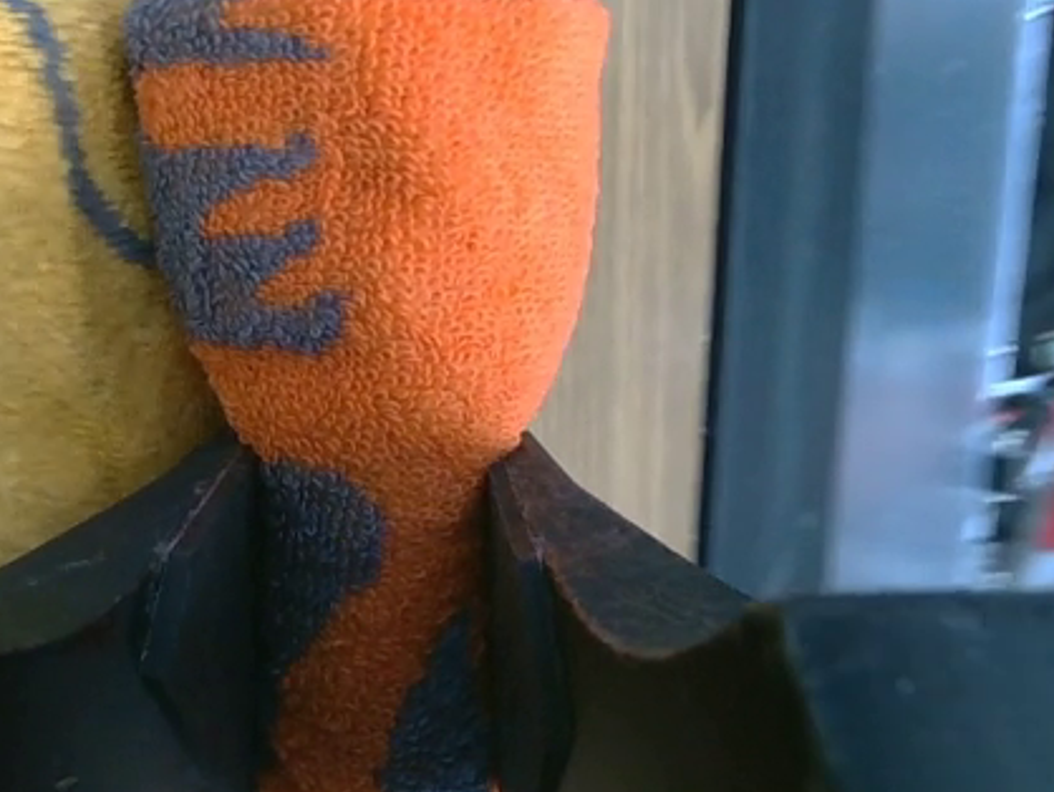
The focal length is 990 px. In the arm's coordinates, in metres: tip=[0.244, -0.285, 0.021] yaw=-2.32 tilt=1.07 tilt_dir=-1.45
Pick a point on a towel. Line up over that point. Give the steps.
Towel: pixel (23, 374)
Where the gripper would land: (295, 405)
Gap right in the image ≈ -0.051 m
Gap up in the image ≈ 0.015 m
Image right, in the arm's axes = (cos(yaw), sin(yaw)) = (cos(-2.32), sin(-2.32)) = (-0.681, -0.732)
Image up, in the arm's axes = (-sin(yaw), cos(yaw)) = (0.732, -0.681)
Move = gap right × image right + gap up × image up = -0.051 × (-0.681, -0.732) + 0.015 × (0.732, -0.681) = (0.046, 0.027) m
Target = tip + move = (0.244, -0.285) + (0.046, 0.027) = (0.290, -0.258) m
Distance to move = √(0.046² + 0.027²) = 0.053 m
Lined up to begin with (within 0.02 m)? 0.053 ≥ 0.02, so no
